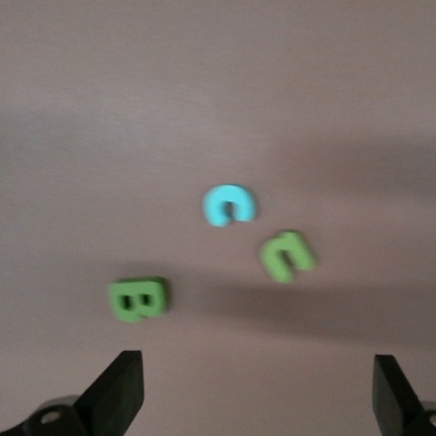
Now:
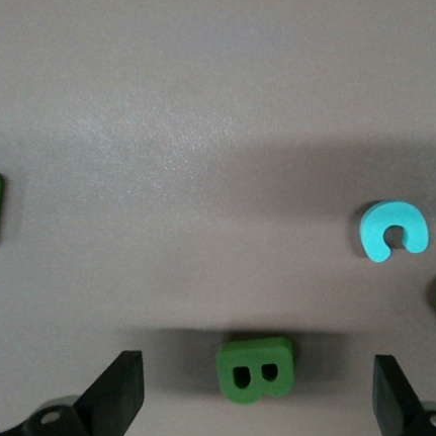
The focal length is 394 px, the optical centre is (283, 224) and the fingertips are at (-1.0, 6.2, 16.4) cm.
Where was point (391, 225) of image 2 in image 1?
[227, 201]
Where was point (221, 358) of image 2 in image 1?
[110, 288]
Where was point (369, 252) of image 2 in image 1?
[212, 220]
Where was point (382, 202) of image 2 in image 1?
[220, 185]
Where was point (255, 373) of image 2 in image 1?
[135, 300]
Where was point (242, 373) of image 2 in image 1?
[125, 299]
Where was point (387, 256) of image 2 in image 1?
[224, 223]
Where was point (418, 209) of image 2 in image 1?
[242, 191]
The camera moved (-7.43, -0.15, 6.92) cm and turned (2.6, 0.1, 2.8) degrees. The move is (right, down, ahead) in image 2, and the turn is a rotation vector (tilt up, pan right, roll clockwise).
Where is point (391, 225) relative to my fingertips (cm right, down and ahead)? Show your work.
Same point in image 1: (227, 201)
Lens distortion: small
With the camera's turn undone = (227, 201) rotated by (-2.6, -0.1, -2.8) degrees = (226, 222)
Parallax in x = 226 - 391 = -165 px
Pixels from centre = 226 - 283 = -57 px
Depth = (focal length * move right - pixels from centre * move ahead) / parallax = (394 * (-7.43) - (-57) * 6.92) / (-165) = (-2927.42 - (-394.44)) / (-165) = -2532.98 / (-165) = 15.4 cm
Right of the camera = (x - centre x) * depth / focal length = (391 - 283) * 15.4 / 394 = 4.2 cm
Down from the camera = (y - centre y) * depth / focal length = (225 - 224) * 15.4 / 394 = 0.0 cm
Offset = (right, down, depth) - fingertips = (4.2, 0.0, 15.4) - (-1.0, 6.2, 16.4) = (5.2, -6.2, -1.0) cm
Would the fingertips close on that exact spot? no
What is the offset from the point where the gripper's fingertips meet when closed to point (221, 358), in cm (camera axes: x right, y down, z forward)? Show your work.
Same point in image 1: (110, 288)
Lens distortion: small
With the camera's turn undone = (110, 288) rotated by (-2.6, -0.1, -2.8) degrees = (111, 315)
Parallax in x = 111 - 221 = -110 px
Pixels from centre = 111 - 283 = -172 px
Depth = (focal length * move right - pixels from centre * move ahead) / parallax = (394 * (-7.43) - (-172) * 6.92) / (-110) = (-2927.42 - (-1190.24)) / (-110) = -1737.18 / (-110) = 15.8 cm
Right of the camera = (x - centre x) * depth / focal length = (221 - 283) * 15.8 / 394 = -2.5 cm
Down from the camera = (y - centre y) * depth / focal length = (358 - 224) * 15.8 / 394 = 5.4 cm
Offset = (right, down, depth) - fingertips = (-2.5, 5.4, 15.8) - (-1.0, 6.2, 16.4) = (-1.5, -0.8, -0.6) cm
Would the fingertips close on that exact spot? yes
